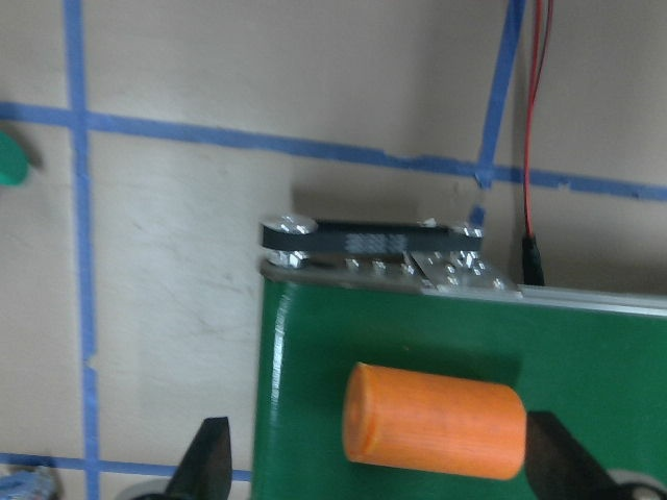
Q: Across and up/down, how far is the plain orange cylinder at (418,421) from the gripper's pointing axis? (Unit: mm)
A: right 29 mm, down 37 mm
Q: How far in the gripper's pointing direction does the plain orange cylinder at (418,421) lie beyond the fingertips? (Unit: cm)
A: 8.1 cm
